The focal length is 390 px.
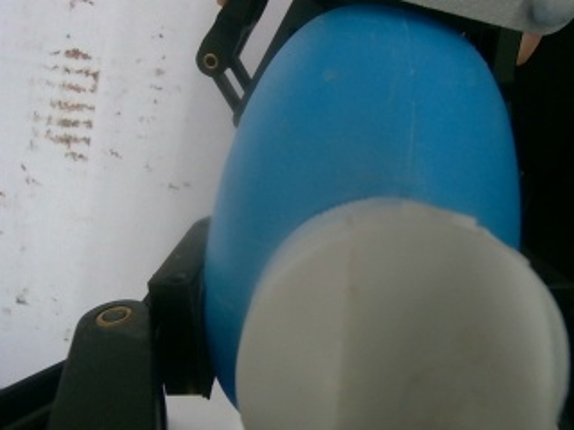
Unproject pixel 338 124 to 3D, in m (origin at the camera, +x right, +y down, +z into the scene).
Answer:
(0.010, -0.018, 0.075)

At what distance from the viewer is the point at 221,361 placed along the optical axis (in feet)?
0.277

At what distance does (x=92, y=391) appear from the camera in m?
0.062

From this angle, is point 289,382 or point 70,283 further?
point 70,283

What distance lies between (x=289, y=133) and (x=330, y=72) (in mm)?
16

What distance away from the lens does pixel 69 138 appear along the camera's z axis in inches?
10.28

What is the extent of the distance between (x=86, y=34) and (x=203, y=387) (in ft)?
0.818

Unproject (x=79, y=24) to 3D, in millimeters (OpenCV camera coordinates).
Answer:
(-131, -121, 251)

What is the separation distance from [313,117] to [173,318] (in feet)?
0.169

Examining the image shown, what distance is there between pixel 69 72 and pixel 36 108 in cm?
3.1

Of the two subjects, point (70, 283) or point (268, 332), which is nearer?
point (268, 332)

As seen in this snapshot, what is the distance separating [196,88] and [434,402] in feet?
0.819

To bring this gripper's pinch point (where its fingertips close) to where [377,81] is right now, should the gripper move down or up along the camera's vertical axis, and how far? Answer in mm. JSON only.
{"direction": "up", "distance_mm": 34}

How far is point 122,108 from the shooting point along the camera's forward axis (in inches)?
10.28

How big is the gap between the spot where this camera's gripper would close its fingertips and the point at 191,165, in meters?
0.183

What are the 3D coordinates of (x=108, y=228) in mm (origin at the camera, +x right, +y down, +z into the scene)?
(-123, 9, 274)

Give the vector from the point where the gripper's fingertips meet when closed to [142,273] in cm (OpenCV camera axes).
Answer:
(-11.7, 3.4, 16.8)

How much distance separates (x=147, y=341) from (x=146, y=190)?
0.215 meters

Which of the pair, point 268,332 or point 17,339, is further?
point 17,339

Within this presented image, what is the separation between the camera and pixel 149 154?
26.8 cm

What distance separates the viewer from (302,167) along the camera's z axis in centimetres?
7.5

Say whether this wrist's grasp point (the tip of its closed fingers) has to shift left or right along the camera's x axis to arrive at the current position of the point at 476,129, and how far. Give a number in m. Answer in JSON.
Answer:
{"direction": "right", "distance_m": 0.024}

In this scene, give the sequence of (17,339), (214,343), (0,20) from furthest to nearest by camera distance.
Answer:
(17,339) > (0,20) > (214,343)

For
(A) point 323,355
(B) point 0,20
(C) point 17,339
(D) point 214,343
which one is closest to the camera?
(A) point 323,355

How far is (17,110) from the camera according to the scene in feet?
0.839

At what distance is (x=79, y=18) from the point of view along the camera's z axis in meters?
0.250

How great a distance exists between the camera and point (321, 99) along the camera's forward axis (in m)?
0.078
